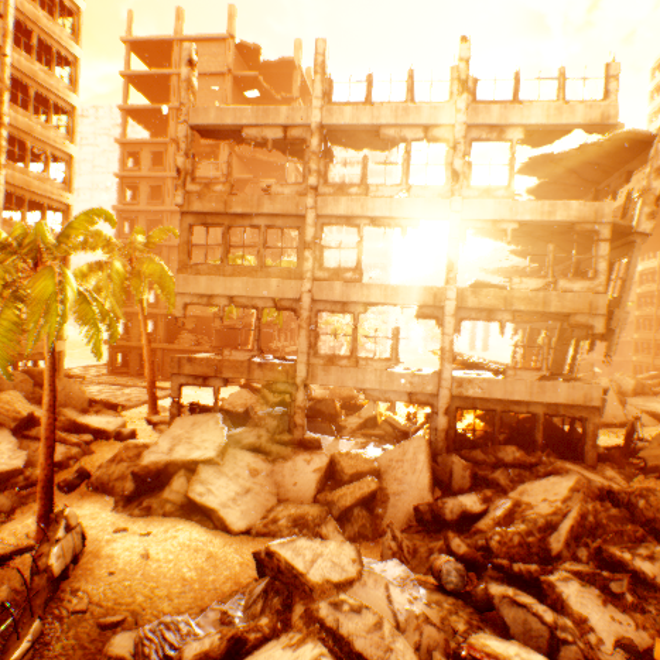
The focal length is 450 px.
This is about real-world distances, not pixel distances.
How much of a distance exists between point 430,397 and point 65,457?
13410 mm

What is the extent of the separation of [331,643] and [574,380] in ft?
45.6

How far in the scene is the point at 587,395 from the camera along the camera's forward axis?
47.8 ft

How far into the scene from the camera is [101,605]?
8.97 meters

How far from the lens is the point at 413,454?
1412 cm

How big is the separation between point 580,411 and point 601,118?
9671mm

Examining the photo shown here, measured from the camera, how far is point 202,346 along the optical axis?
40.9 meters

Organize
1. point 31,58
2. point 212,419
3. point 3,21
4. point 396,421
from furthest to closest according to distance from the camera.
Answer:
point 31,58 → point 3,21 → point 396,421 → point 212,419

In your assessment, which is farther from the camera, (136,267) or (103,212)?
(136,267)

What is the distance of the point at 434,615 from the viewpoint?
299 inches

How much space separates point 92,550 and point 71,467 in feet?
24.1

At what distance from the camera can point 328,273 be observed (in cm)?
1610

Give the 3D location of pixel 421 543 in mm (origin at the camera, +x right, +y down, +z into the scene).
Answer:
(2246, 5177, 10948)

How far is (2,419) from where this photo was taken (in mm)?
17284

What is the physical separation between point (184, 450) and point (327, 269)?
24.9 feet

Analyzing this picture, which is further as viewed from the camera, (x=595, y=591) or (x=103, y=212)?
(x=103, y=212)

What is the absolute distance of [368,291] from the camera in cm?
1576

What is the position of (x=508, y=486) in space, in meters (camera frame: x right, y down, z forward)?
(5.34, 4.69, 13.39)

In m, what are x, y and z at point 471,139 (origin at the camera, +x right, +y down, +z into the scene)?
(4.85, -6.52, 15.24)

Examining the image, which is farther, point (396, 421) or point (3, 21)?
point (3, 21)

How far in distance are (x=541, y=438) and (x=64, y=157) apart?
29.9 metres

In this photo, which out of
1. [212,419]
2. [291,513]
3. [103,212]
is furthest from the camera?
[212,419]

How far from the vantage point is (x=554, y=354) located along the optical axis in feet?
64.4
